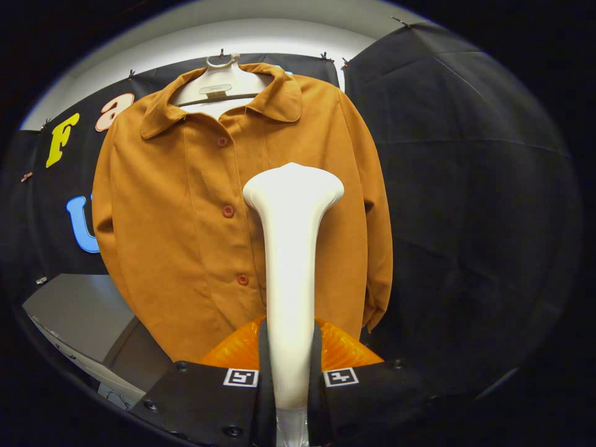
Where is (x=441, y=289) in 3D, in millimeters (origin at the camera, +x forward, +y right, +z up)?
(494, 457, -232)

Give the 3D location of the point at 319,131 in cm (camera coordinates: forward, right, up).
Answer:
(24.0, 2.9, 13.7)

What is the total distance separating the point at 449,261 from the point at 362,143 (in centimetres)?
48.9

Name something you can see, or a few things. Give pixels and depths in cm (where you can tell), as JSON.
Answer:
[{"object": "orange-brown buttoned jacket", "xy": [182, 211], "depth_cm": 21.7}, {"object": "white garment steamer", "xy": [292, 248], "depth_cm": 12.6}, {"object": "white hanger", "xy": [219, 84]}, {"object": "grey tabletop", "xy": [76, 310]}]

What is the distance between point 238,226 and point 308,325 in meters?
0.160

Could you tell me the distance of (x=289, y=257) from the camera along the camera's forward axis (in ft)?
0.403

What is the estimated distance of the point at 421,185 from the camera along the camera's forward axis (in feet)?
1.848

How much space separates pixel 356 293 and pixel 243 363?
9.27 inches

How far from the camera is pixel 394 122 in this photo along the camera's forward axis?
24.26 inches

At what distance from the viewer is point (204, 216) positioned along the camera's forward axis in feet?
0.733

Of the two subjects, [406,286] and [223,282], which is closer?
[223,282]

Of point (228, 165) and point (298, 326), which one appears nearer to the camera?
point (298, 326)

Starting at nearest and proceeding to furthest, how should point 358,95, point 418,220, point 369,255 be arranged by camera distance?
1. point 369,255
2. point 418,220
3. point 358,95

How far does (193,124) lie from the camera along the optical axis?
8.05 inches

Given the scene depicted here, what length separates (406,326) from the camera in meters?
0.605

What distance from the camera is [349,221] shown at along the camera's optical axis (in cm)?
26.3

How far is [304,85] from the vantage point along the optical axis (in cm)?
23.4

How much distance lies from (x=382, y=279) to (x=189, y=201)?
1.061 ft
